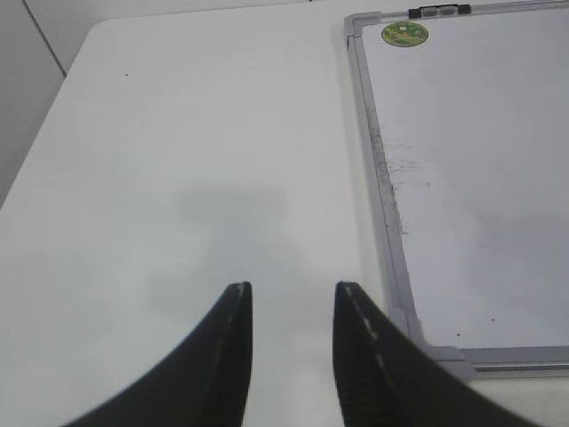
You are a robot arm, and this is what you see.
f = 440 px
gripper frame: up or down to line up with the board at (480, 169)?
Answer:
down
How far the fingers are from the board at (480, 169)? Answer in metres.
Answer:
0.338
